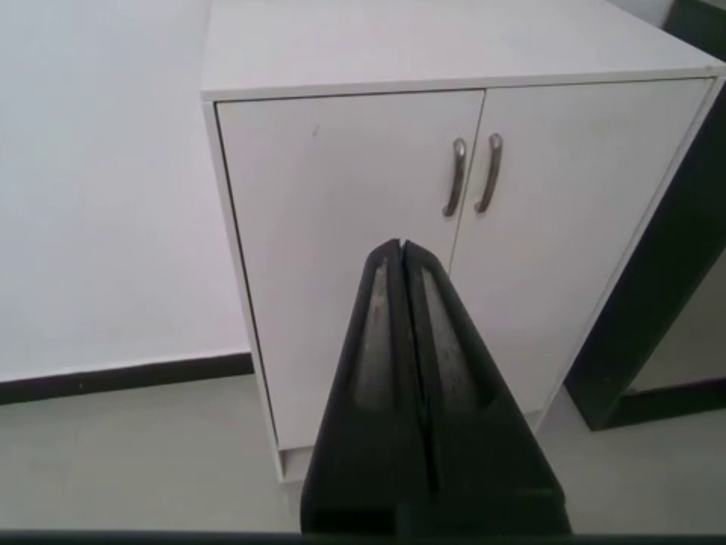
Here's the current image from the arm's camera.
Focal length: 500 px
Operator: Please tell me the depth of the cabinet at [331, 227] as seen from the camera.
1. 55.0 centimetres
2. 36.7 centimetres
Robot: 1
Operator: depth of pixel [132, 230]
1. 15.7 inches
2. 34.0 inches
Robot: 2
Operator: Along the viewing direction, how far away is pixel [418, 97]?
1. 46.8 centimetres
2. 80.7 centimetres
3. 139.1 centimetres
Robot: 1
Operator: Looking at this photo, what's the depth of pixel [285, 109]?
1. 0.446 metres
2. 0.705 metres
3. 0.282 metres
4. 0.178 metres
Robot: 1
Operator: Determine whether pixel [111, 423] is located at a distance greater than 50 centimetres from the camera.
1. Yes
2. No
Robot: 1
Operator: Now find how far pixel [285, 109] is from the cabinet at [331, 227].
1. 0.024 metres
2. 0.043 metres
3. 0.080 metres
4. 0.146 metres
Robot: 4
